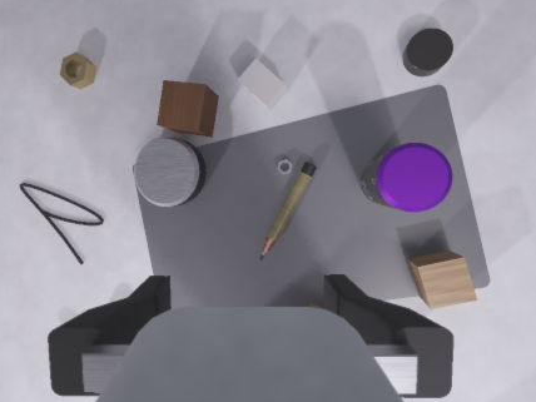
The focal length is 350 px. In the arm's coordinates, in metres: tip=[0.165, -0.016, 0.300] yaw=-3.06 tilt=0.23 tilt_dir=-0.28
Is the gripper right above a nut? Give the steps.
Nut: at (288, 170)
Going straight down, the gripper lands at: (293, 230)
Gap right in the picture ≈ -0.004 m
Gap up in the picture ≈ 0.070 m
Picture right, in the arm's axes = (cos(yaw), sin(yaw)) = (cos(-3.06), sin(-3.06)) = (-0.997, -0.082)
Picture up, in the arm's axes = (-sin(yaw), cos(yaw)) = (0.082, -0.997)
Move = gap right × picture right + gap up × picture up = -0.004 × (-0.997, -0.082) + 0.070 × (0.082, -0.997) = (0.010, -0.069) m
Goal = tip + move = (0.165, -0.016) + (0.010, -0.069) = (0.175, -0.085) m
Length of the move = √(0.010² + (-0.069)²) = 0.070 m
Lined up (within 0.02 m)? 0.070 ≥ 0.02, so no
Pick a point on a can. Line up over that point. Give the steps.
Can: at (408, 178)
Going straight down, the gripper lands at: (293, 230)
Gap right in the picture ≈ 0.098 m
Gap up in the picture ≈ 0.055 m
Picture right, in the arm's axes = (cos(yaw), sin(yaw)) = (cos(-3.06), sin(-3.06)) = (-0.997, -0.082)
Picture up, in the arm's axes = (-sin(yaw), cos(yaw)) = (0.082, -0.997)
Move = gap right × picture right + gap up × picture up = 0.098 × (-0.997, -0.082) + 0.055 × (0.082, -0.997) = (-0.093, -0.063) m
Goal = tip + move = (0.165, -0.016) + (-0.093, -0.063) = (0.072, -0.079) m
Length of the move = √((-0.093)² + (-0.063)²) = 0.112 m
Lined up before the move (within 0.02 m)? 0.112 ≥ 0.02, so no
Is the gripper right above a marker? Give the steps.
Marker: at (288, 206)
Going straight down, the gripper lands at: (293, 230)
Gap right in the picture ≈ -0.004 m
Gap up in the picture ≈ 0.029 m
Picture right, in the arm's axes = (cos(yaw), sin(yaw)) = (cos(-3.06), sin(-3.06)) = (-0.997, -0.082)
Picture up, in the arm's axes = (-sin(yaw), cos(yaw)) = (0.082, -0.997)
Move = gap right × picture right + gap up × picture up = -0.004 × (-0.997, -0.082) + 0.029 × (0.082, -0.997) = (0.006, -0.029) m
Goal = tip + move = (0.165, -0.016) + (0.006, -0.029) = (0.171, -0.045) m
Length of the move = √(0.006² + (-0.029)²) = 0.030 m
Lined up (within 0.02 m)? 0.030 ≥ 0.02, so no
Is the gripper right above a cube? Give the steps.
Cube: at (188, 108)
Going straight down, the gripper lands at: (293, 230)
Gap right in the picture ≈ -0.111 m
Gap up in the picture ≈ 0.141 m
Picture right, in the arm's axes = (cos(yaw), sin(yaw)) = (cos(-3.06), sin(-3.06)) = (-0.997, -0.082)
Picture up, in the arm's axes = (-sin(yaw), cos(yaw)) = (0.082, -0.997)
Move = gap right × picture right + gap up × picture up = -0.111 × (-0.997, -0.082) + 0.141 × (0.082, -0.997) = (0.122, -0.131) m
Goal = tip + move = (0.165, -0.016) + (0.122, -0.131) = (0.287, -0.147) m
Length of the move = √(0.122² + (-0.131)²) = 0.179 m
Lined up (within 0.02 m)? 0.179 ≥ 0.02, so no
